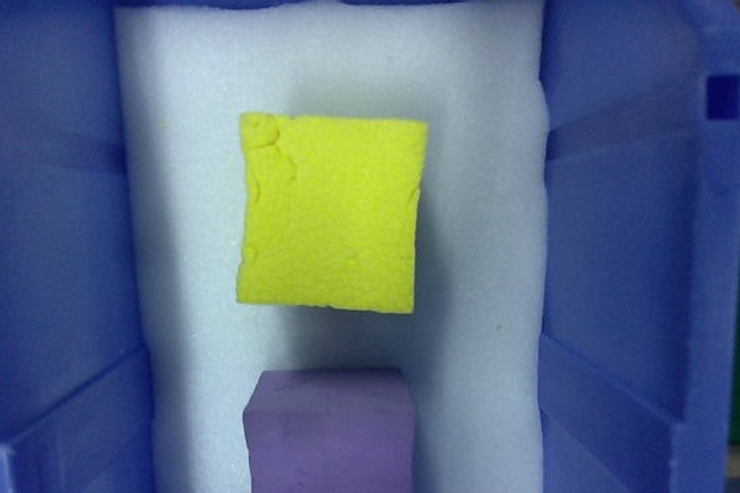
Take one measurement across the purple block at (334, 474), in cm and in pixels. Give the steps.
Real size ≈ 5.5 cm
Opposite edges: (252, 477), (412, 472)
Size in pixels = √((412 − 252)² + (477 − 472)²) = 160 px
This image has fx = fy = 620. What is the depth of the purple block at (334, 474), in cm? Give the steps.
Depth = focal length × real size / size in pixels = 620 × 5.5 / 160 = 21.3 cm
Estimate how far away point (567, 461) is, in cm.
24.2
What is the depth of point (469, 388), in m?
0.263
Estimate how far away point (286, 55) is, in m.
0.242
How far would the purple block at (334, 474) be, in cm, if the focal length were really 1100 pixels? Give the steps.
Depth = focal length × real size / size in pixels = 1100 × 5.5 / 160 = 37.8 cm
